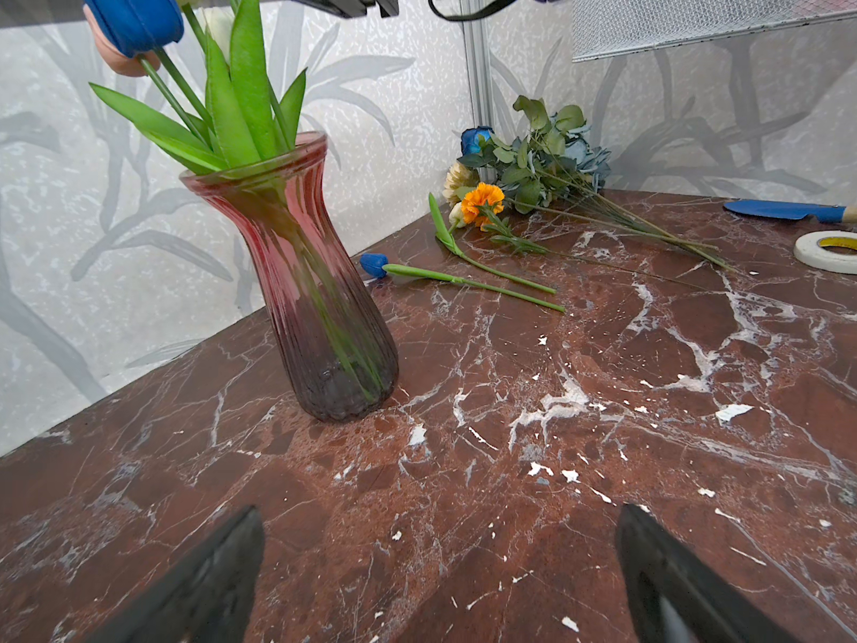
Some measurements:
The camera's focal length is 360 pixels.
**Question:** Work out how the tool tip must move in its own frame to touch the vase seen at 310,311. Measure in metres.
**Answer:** You'd move 0.10 metres left, 0.04 metres down and 0.20 metres forward.

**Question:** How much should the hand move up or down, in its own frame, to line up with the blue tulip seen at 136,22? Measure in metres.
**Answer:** Shift 0.13 metres up.

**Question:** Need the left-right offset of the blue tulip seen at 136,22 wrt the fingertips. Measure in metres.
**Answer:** 0.13 metres left or so.

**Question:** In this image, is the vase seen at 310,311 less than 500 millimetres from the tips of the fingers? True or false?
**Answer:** true

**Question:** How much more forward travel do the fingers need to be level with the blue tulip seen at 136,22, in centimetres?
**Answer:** About 14 centimetres along the axis.

